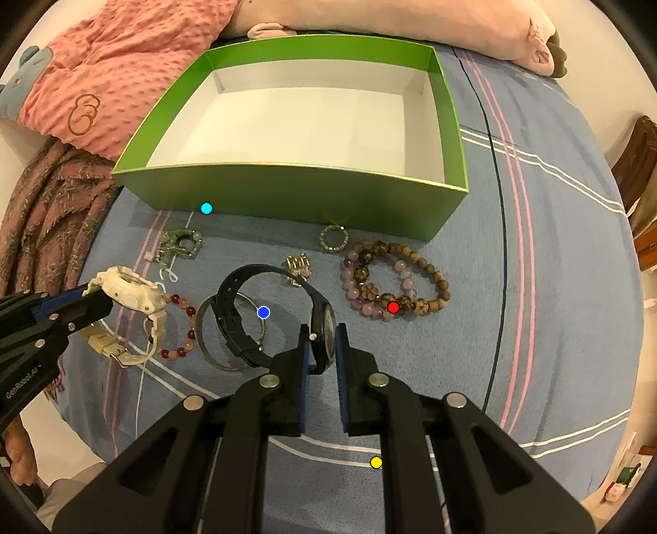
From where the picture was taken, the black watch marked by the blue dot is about 19 cm away.
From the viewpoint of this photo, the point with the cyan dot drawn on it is 21 cm away.
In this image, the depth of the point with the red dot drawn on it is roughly 17 cm.
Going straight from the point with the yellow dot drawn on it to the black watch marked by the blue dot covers 15 cm.
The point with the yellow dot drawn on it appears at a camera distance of 14 cm.
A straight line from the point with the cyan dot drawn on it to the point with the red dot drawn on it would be 18 cm long.
